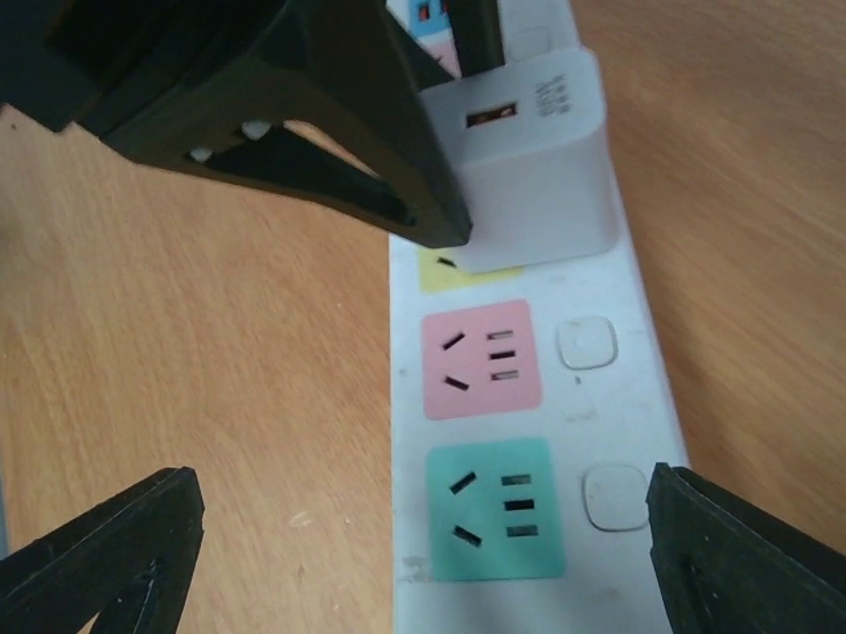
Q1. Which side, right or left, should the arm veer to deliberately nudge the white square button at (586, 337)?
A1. Right

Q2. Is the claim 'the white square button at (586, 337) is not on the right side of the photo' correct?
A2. No

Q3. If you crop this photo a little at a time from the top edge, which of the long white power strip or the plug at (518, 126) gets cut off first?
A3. The plug

